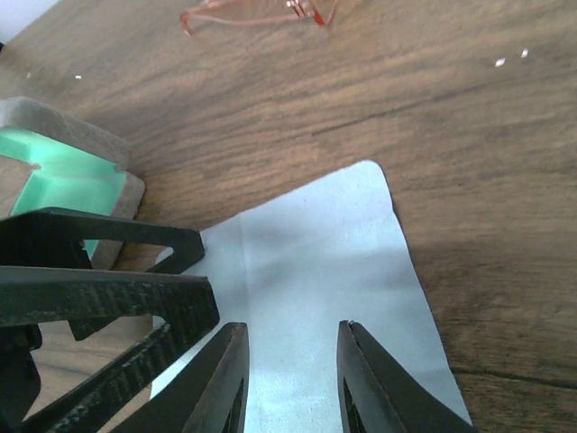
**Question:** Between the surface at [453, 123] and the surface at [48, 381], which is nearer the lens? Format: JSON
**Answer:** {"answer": "surface at [453, 123]"}

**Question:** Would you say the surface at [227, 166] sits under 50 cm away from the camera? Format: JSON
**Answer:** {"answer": true}

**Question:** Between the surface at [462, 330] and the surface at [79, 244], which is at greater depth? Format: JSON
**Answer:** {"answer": "surface at [79, 244]"}

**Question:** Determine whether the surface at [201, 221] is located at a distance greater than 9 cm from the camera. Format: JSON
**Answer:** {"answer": true}

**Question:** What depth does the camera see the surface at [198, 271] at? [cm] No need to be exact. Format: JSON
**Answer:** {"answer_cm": 18}

